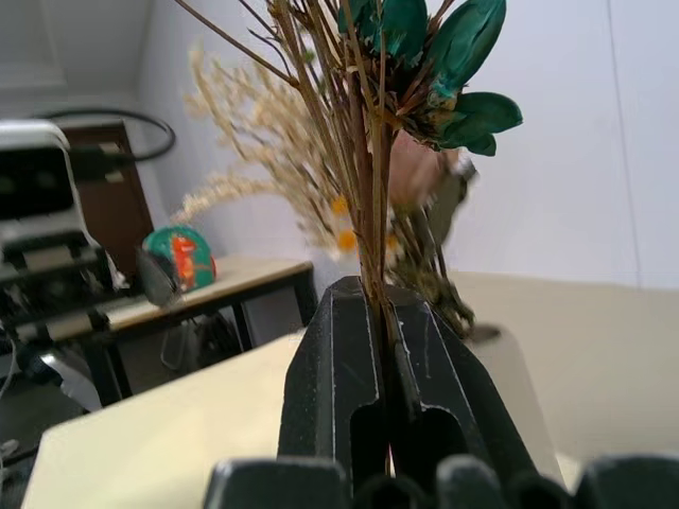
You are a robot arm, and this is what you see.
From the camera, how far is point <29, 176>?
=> 0.212 m.
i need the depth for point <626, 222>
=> 0.600 m.
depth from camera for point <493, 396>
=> 0.063 m.
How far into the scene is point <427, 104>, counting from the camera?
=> 0.096 m.
